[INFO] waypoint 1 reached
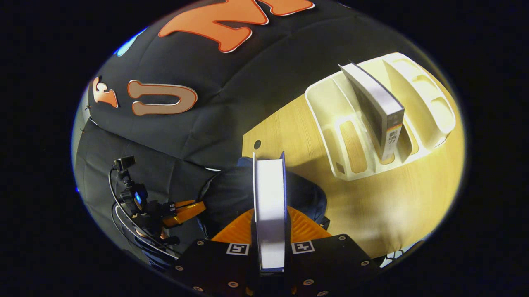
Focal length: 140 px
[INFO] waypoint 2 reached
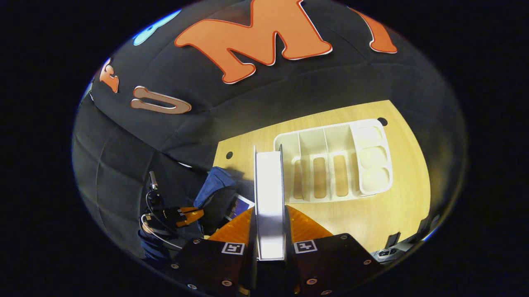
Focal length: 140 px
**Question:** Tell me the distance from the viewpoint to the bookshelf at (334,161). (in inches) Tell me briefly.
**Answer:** It's 18.3in away.

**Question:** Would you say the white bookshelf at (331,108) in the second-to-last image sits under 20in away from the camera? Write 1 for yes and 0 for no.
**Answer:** 1

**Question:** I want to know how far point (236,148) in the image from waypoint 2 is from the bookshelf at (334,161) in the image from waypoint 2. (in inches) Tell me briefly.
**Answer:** Close to 21.2in.

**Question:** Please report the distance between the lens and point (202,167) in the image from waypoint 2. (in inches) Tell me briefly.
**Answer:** Approximately 39.4in.

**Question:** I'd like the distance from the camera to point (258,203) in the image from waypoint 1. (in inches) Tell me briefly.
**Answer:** Somewhere near 5.0in.

